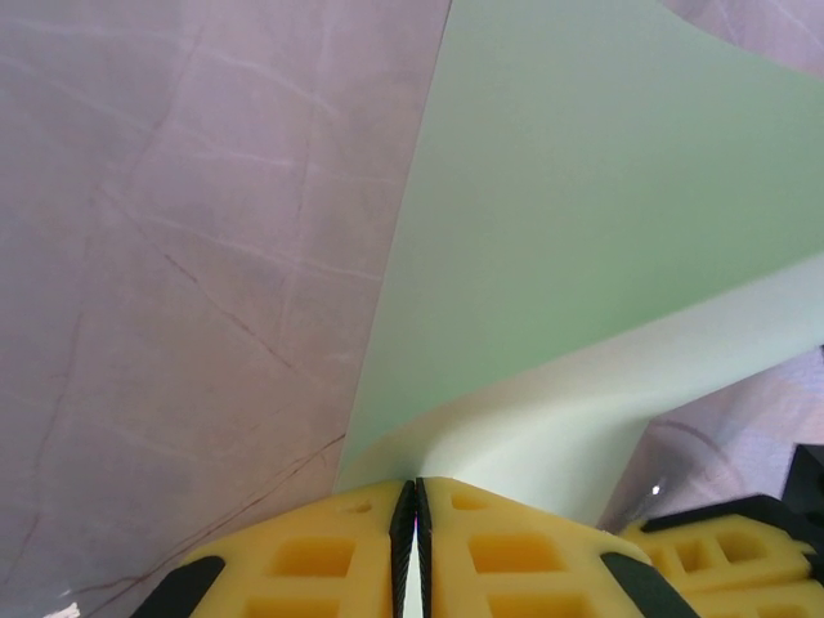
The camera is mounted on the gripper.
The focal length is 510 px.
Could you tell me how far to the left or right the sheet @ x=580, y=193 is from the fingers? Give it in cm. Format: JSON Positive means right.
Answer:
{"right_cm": 2.9}
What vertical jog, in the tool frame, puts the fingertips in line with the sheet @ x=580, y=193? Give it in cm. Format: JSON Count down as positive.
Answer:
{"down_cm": -5.2}
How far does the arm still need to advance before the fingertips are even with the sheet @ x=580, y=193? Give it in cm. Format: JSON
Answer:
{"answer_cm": 1.8}
